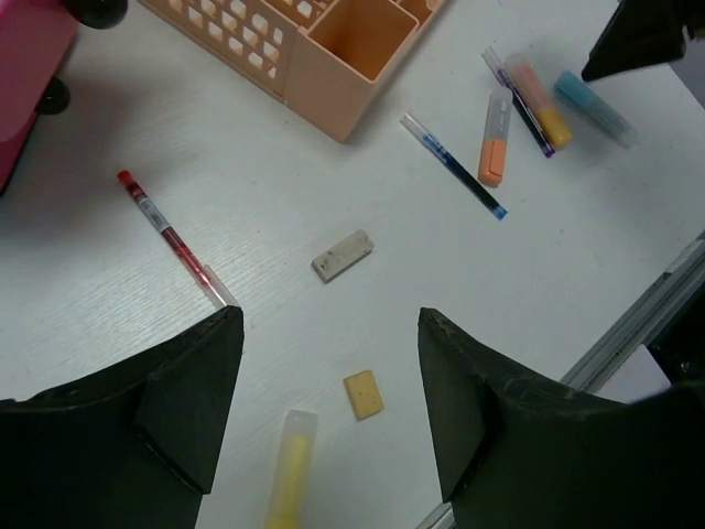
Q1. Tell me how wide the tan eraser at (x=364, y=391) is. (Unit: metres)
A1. 0.024 m

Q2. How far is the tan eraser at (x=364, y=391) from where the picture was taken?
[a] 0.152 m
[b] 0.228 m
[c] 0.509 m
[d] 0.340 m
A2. [d]

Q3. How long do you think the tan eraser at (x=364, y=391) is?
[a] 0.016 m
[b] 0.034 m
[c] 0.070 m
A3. [b]

